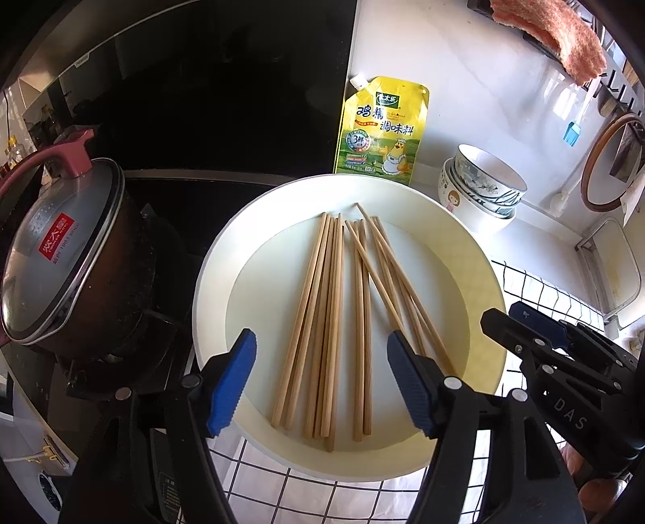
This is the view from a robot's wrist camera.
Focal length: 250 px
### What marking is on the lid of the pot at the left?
A red label with white writing

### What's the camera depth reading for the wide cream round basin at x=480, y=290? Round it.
about 0.23 m

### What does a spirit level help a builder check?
Whether a surface is level or plumb

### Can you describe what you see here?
Two black gripper arms with blue tips reach over a cream basin of wooden chopsticks in a kitchen, with a lidded pot, a yellow pouch and stacked bowls nearby.

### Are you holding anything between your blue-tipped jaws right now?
No, they look open and empty

